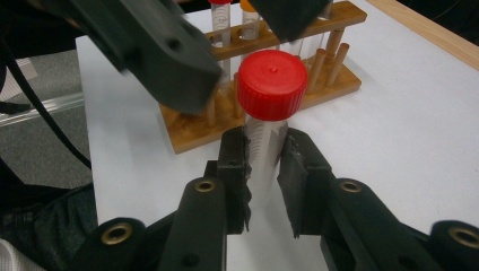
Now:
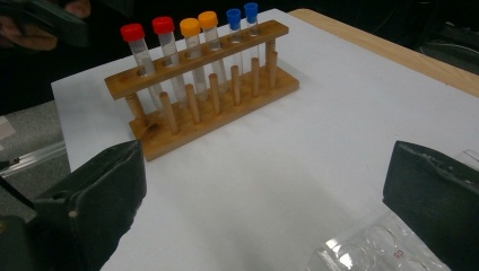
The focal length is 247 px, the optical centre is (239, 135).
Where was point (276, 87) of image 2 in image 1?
[333, 85]
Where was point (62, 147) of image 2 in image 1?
[81, 99]
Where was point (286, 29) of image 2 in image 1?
[364, 16]
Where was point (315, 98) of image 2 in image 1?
[377, 105]
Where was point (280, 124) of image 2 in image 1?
[333, 132]
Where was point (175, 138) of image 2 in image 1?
[211, 131]
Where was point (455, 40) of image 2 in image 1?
out of view
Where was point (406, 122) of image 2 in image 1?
out of view
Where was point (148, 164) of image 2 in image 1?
[176, 156]
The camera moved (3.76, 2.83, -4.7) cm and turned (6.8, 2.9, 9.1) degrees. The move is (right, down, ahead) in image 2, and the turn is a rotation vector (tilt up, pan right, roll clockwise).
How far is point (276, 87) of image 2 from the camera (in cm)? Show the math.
Match in image 1: (333, 85)
Lens distortion: small
With the camera's turn undone = (333, 85) rotated by (-6.8, -2.9, -9.1) degrees = (311, 103)
Parallax in x = 311 - 276 = 35 px
Pixels from centre = 311 - 239 = 72 px
Depth = (focal length × move right - pixels from centre × move ahead) / parallax = (247 × 3.76 - 72 × (-4.7)) / 35 = (928.72 - (-338.4)) / 35 = 1267.12 / 35 = 36.2 cm
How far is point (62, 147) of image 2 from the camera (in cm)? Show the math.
Match in image 1: (81, 99)
Lens distortion: small
With the camera's turn undone = (81, 99) rotated by (-6.8, -2.9, -9.1) degrees = (62, 155)
Parallax in y = 155 - 147 = 8 px, too small to triangulate
Depth ≈ 119.0 cm
